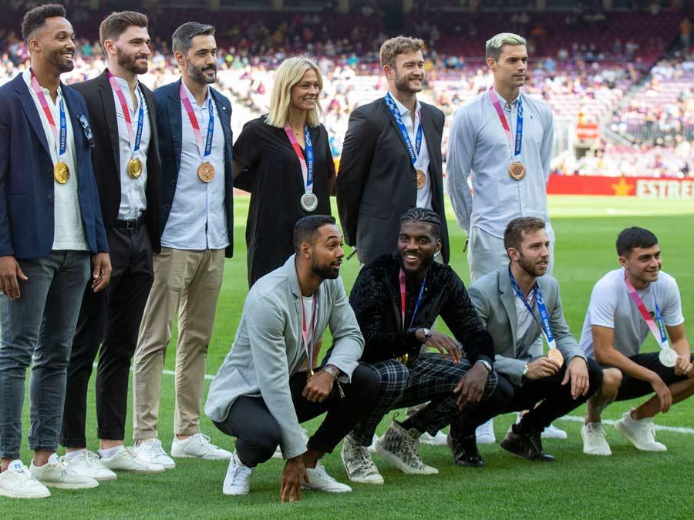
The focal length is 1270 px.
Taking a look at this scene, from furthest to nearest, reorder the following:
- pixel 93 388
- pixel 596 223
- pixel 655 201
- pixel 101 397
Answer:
1. pixel 655 201
2. pixel 596 223
3. pixel 93 388
4. pixel 101 397

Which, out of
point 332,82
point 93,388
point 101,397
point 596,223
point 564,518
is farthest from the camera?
point 332,82

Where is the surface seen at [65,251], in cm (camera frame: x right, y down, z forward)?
(-128, -4, 578)

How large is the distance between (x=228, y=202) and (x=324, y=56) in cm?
5208

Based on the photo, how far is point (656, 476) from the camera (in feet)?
20.3

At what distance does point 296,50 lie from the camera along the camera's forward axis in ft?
195

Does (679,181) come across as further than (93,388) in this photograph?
Yes

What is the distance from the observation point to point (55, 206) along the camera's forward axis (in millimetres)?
5749

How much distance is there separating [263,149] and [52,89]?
139 centimetres

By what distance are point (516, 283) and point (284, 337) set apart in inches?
58.1

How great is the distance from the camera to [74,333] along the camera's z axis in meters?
6.04

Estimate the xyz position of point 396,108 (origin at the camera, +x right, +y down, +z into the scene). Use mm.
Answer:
(285, -870, 7269)

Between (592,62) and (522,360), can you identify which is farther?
(592,62)

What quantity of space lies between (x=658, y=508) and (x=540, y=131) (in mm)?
2856

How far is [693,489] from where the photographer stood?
5.90 m

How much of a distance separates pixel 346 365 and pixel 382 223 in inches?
55.9

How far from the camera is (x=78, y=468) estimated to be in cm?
611

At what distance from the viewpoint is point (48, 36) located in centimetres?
567

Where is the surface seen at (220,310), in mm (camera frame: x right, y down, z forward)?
(-1323, 523, 13238)

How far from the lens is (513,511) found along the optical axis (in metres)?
5.47

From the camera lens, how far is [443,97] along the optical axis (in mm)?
50741

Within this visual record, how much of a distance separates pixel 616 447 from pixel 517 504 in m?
1.61
